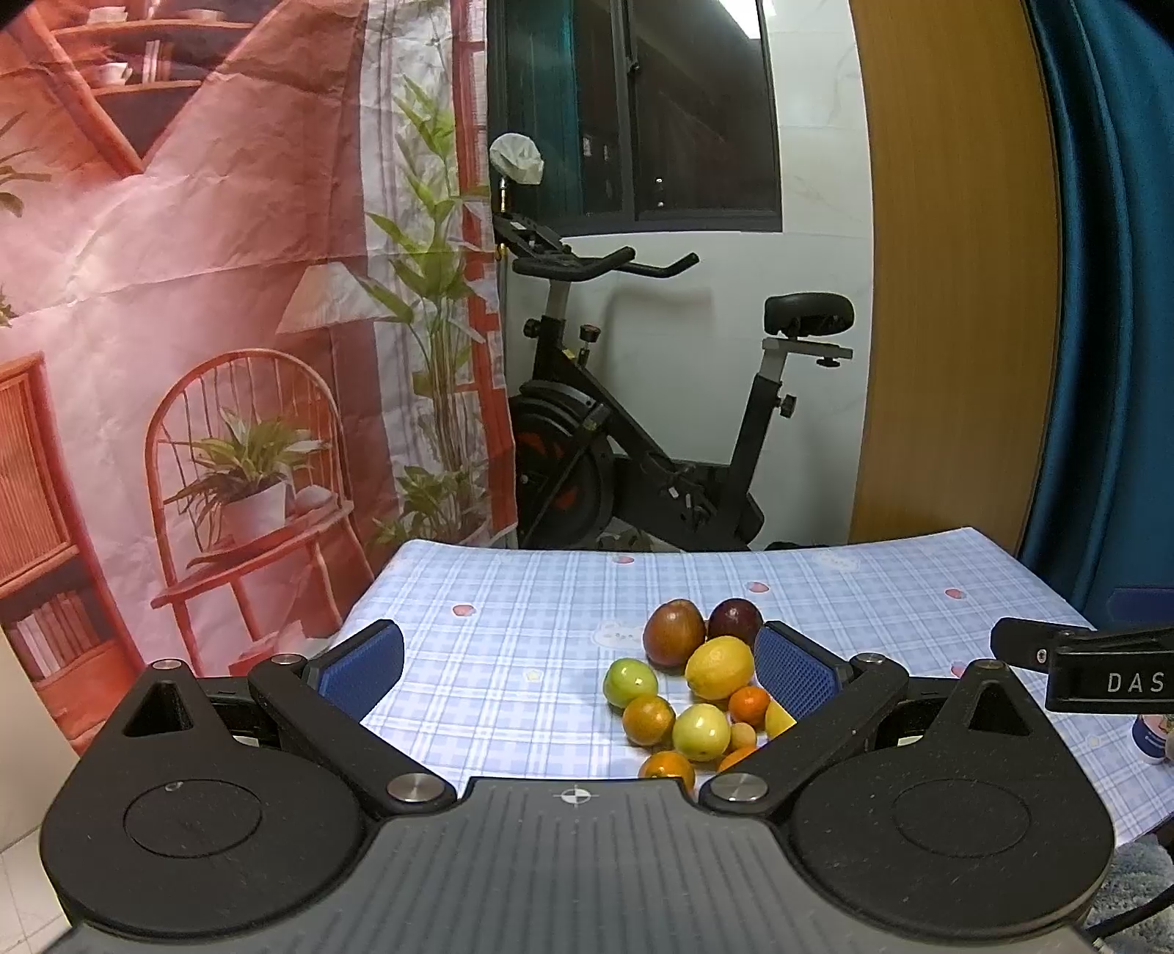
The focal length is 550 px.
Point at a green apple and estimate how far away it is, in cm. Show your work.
Position in the image: (629, 681)
Endpoints: (603, 693), (652, 670)
Span in pixels = √((652 − 603)² + (693 − 670)²) = 54 px
Actual span ≈ 4.5 cm
Distance from the camera = focal length × actual span / span in pixels = 550 × 4.5 / 54 = 45.8 cm
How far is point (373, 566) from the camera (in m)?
1.113
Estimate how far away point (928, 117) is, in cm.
53.0
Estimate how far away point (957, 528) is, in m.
0.712
